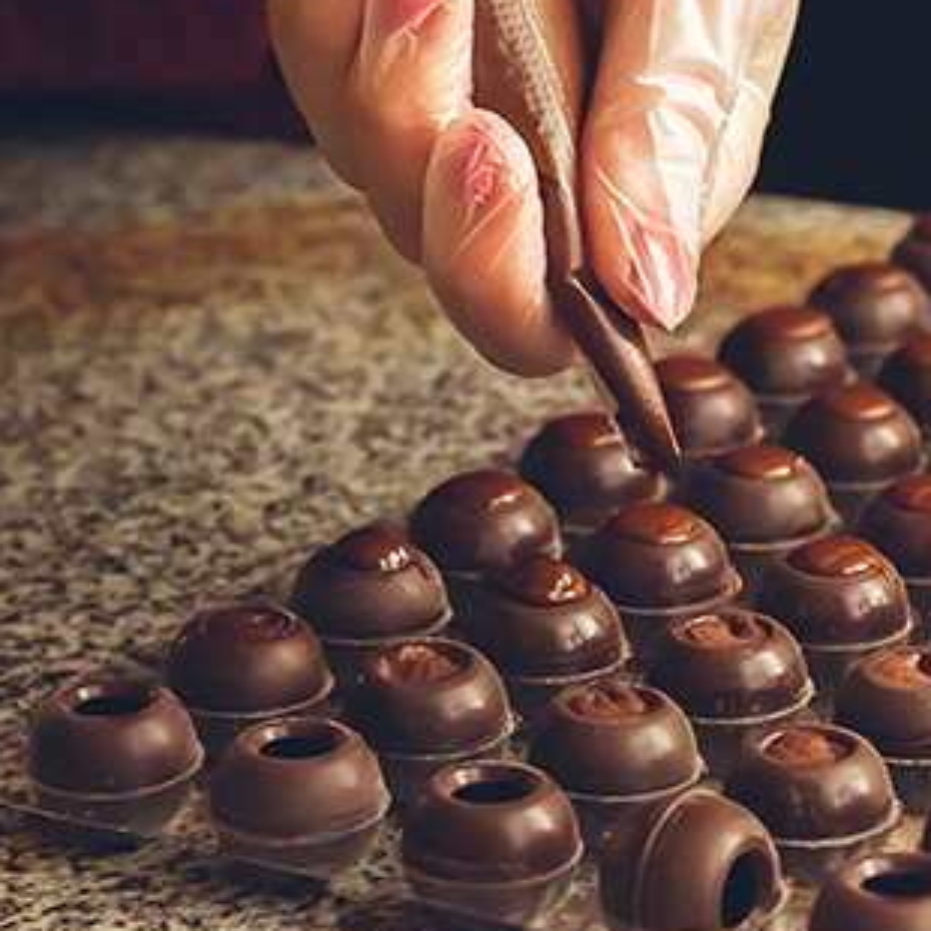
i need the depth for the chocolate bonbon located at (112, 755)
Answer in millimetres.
608 millimetres.
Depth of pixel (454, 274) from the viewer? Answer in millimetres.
631 millimetres.
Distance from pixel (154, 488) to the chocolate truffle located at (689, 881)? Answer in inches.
9.2 inches.
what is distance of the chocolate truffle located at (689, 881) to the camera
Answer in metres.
0.568 metres.
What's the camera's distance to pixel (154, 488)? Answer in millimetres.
767 millimetres.
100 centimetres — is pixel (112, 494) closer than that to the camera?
Yes.
